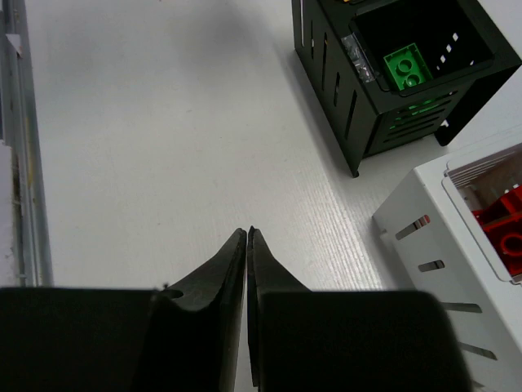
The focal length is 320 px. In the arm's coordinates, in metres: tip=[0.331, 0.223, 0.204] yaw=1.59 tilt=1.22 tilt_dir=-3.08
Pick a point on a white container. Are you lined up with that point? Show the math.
White container: pixel (450, 259)
Spot straight below the gripper: (276, 276)
Error right in the picture ≈ 0.122 m
Error up in the picture ≈ 0.000 m
Picture right, in the arm's axes = (cos(yaw), sin(yaw)) = (cos(1.59), sin(1.59)) = (-0.019, 1.000)
Picture up, in the arm's axes = (-sin(yaw), cos(yaw)) = (-1.000, -0.019)
Move = error right × picture right + error up × picture up = 0.122 × (-0.019, 1.000) + 0.000 × (-1.000, -0.019) = (-0.002, 0.122) m
Goal = tip + move = (0.331, 0.223) + (-0.002, 0.122) = (0.329, 0.345) m
Length of the move = √((-0.002)² + 0.122²) = 0.122 m
Lined up (within 0.02 m)? 0.122 ≥ 0.02, so no
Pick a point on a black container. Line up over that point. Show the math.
Black container: pixel (343, 40)
Spot straight below the gripper: (276, 276)
Error right in the picture ≈ 0.063 m
Error up in the picture ≈ 0.164 m
Picture right, in the arm's axes = (cos(yaw), sin(yaw)) = (cos(1.59), sin(1.59)) = (-0.019, 1.000)
Picture up, in the arm's axes = (-sin(yaw), cos(yaw)) = (-1.000, -0.019)
Move = error right × picture right + error up × picture up = 0.063 × (-0.019, 1.000) + 0.164 × (-1.000, -0.019) = (-0.165, 0.060) m
Goal = tip + move = (0.331, 0.223) + (-0.165, 0.060) = (0.166, 0.283) m
Length of the move = √((-0.165)² + 0.060²) = 0.176 m
Lined up already (within 0.02 m)? 0.176 ≥ 0.02, so no
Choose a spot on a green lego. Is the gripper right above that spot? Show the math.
Green lego: pixel (409, 71)
Spot straight below the gripper: (276, 276)
Error right in the picture ≈ 0.132 m
Error up in the picture ≈ 0.180 m
Picture right, in the arm's axes = (cos(yaw), sin(yaw)) = (cos(1.59), sin(1.59)) = (-0.019, 1.000)
Picture up, in the arm's axes = (-sin(yaw), cos(yaw)) = (-1.000, -0.019)
Move = error right × picture right + error up × picture up = 0.132 × (-0.019, 1.000) + 0.180 × (-1.000, -0.019) = (-0.183, 0.129) m
Goal = tip + move = (0.331, 0.223) + (-0.183, 0.129) = (0.148, 0.352) m
Length of the move = √((-0.183)² + 0.129²) = 0.224 m
Lined up (within 0.02 m)? 0.224 ≥ 0.02, so no
